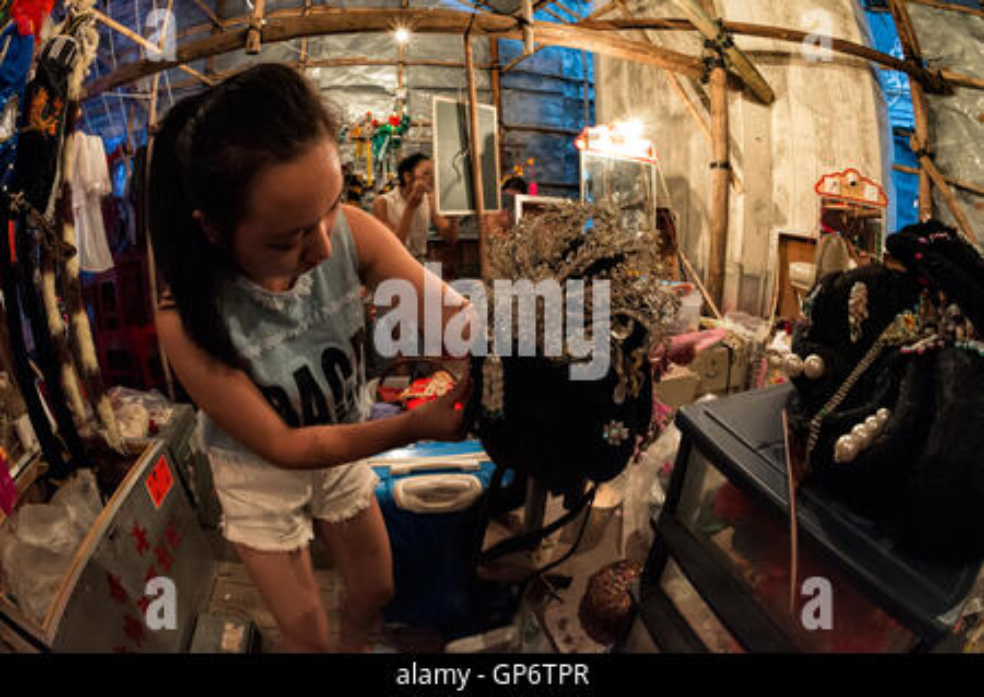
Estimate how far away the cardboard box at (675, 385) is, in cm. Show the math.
Endpoints: (656, 385), (699, 385)
Real size ~ 20.3 cm
Apparent size = 699 - 656 = 43 px
Focal length ~ 390 px
Depth = focal length * real size / apparent size = 390 * 20.3 / 43 = 184.1 cm
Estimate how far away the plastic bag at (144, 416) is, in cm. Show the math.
Endpoints: (111, 409), (174, 409)
Real size ~ 20.1 cm
Apparent size = 174 - 111 = 63 px
Depth = focal length * real size / apparent size = 390 * 20.1 / 63 = 124.4 cm
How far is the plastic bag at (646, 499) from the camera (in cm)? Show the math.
Endpoints: (671, 422), (633, 558)
Real size ~ 37.3 cm
Apparent size = sqrt((671 - 633)**2 + (558 - 422)**2) = 141 px
Depth = focal length * real size / apparent size = 390 * 37.3 / 141 = 103.2 cm
